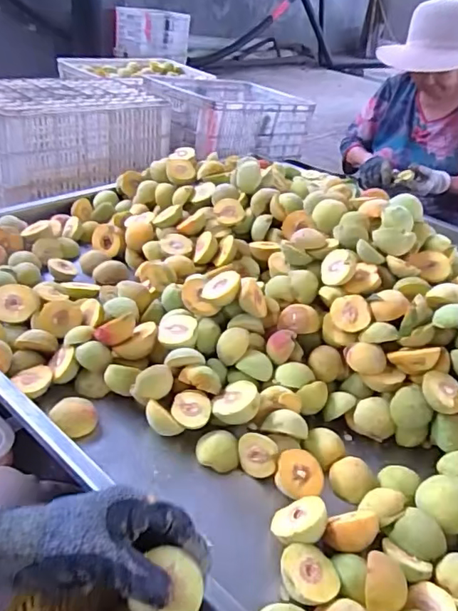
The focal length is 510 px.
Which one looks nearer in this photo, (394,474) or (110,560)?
(110,560)

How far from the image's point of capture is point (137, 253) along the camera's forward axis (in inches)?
37.46

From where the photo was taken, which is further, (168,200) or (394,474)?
(168,200)

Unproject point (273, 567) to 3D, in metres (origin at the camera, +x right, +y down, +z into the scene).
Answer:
(0.045, 0.269, 0.532)

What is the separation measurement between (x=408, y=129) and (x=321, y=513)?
1.34 metres

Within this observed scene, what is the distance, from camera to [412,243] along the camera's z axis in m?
0.79

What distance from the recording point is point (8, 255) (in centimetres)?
90.3

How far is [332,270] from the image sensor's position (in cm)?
77.4

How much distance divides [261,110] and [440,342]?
3.474 feet

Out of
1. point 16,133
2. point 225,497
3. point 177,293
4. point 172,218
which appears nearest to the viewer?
point 225,497

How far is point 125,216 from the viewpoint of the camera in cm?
102.2

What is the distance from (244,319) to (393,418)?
0.786 ft

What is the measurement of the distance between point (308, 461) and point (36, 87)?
1.21 meters

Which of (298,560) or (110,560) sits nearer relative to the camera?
(110,560)

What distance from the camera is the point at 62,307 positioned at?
2.428 feet

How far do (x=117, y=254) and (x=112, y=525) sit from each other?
26.15 inches

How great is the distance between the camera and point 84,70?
67.40 inches

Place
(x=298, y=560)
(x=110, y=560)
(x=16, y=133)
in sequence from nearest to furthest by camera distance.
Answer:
1. (x=110, y=560)
2. (x=298, y=560)
3. (x=16, y=133)

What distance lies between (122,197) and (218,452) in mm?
709

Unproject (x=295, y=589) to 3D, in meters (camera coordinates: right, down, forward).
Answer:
(0.063, 0.266, 0.487)

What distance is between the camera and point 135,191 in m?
1.09

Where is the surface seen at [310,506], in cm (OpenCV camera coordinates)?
(8.7, 21.6, 55.7)

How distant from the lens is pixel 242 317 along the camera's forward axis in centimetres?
74.4
